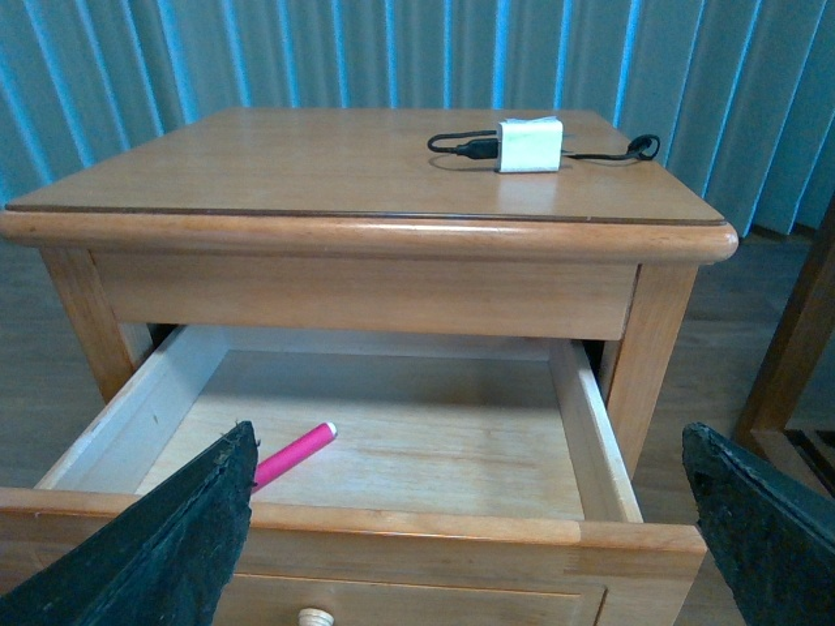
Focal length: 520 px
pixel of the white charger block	(529, 145)
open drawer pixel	(594, 445)
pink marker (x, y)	(294, 454)
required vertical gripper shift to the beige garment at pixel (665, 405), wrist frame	Beige garment not visible
